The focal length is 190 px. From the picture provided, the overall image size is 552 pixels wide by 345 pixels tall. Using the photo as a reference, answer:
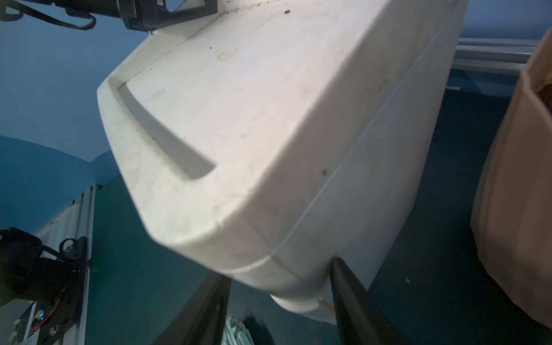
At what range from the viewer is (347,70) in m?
0.062

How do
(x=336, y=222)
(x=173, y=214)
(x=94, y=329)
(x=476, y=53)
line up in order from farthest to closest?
(x=94, y=329)
(x=476, y=53)
(x=336, y=222)
(x=173, y=214)

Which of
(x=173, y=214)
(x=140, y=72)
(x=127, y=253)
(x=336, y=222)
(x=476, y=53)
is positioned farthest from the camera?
(x=127, y=253)

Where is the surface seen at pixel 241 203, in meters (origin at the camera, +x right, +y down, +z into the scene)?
(-0.009, 0.010, 0.052)

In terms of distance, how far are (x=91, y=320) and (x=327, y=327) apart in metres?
0.410

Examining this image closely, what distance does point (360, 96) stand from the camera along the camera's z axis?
70mm

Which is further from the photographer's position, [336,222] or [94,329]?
[94,329]

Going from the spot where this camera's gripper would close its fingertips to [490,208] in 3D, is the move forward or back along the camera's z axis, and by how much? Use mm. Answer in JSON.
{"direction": "forward", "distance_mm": 68}

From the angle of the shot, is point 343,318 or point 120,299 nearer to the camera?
point 343,318

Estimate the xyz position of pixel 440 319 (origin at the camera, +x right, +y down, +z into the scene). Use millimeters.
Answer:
(165, 144, 193)

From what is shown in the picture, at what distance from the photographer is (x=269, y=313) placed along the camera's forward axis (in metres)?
0.247

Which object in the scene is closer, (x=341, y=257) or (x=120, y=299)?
(x=341, y=257)

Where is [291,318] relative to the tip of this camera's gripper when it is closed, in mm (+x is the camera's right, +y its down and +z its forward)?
(14, 125, 142)

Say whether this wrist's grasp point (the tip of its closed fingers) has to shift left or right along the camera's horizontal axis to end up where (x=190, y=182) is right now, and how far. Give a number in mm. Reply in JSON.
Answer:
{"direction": "left", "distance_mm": 34}

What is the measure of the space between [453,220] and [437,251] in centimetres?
4.4

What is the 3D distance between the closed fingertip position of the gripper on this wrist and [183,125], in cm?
8.9

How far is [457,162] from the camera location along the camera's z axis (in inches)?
10.79

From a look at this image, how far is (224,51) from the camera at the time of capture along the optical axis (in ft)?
0.487

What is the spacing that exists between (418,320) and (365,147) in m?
0.221

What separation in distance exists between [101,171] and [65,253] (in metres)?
0.264

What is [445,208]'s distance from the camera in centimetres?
24.6

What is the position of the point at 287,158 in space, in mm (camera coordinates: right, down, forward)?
(3, -2, 55)

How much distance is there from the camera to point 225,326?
23.4 centimetres

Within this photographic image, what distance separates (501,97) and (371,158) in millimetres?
383

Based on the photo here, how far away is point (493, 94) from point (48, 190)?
1.061 metres

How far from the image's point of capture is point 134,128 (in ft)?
0.316

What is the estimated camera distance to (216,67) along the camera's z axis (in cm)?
13.3
